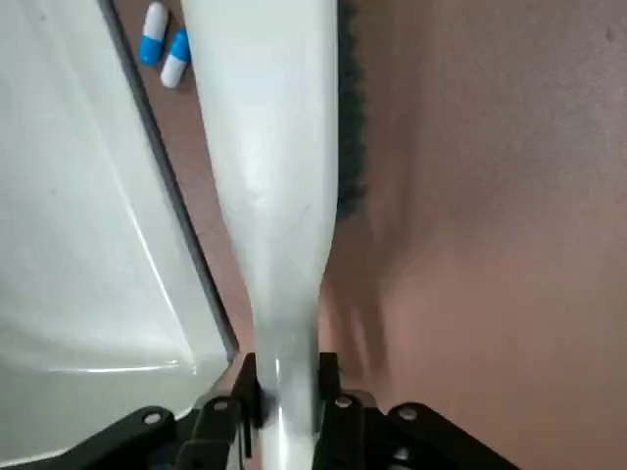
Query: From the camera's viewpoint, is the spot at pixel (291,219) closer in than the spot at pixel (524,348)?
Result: Yes.
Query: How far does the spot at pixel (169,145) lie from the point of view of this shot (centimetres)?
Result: 15.8
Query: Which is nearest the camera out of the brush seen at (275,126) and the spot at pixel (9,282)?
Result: brush seen at (275,126)
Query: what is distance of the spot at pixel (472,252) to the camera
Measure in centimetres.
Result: 17.7
